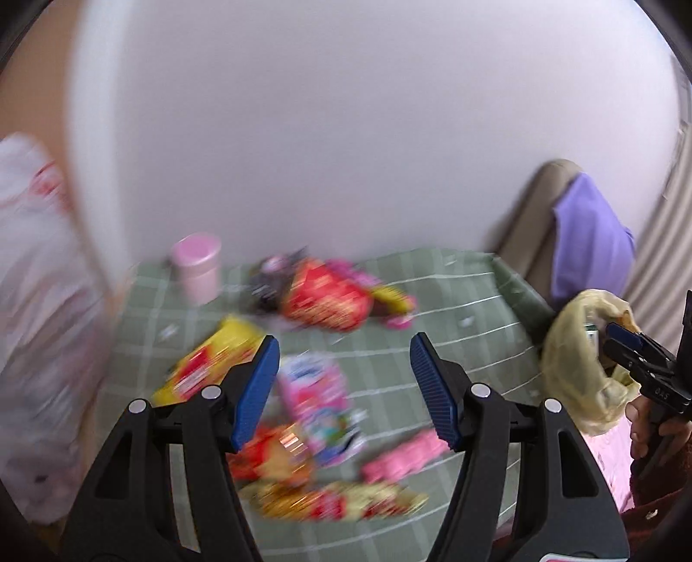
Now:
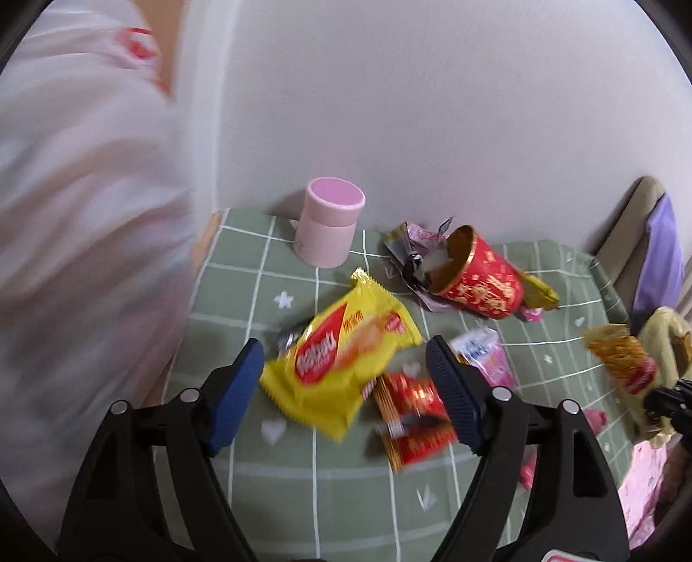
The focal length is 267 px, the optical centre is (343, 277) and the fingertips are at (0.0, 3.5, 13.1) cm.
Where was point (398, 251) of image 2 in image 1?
[259, 283]
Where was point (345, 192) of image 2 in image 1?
[201, 248]
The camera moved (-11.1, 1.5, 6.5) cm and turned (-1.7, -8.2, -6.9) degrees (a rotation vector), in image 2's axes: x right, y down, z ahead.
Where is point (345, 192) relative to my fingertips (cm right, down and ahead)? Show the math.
In image 1: (201, 248)
Lens distortion: too large to triangulate
Estimated depth ≈ 21.2 cm
Right of the camera ≈ 0.2 cm
Down from the camera ≈ -7.0 cm
Offset = (right, down, depth) − fingertips = (0.2, -7.0, 21.2) − (0.0, 3.5, 13.1) = (0.2, -10.5, 8.1) cm
Is that point where the fingertips would close? no
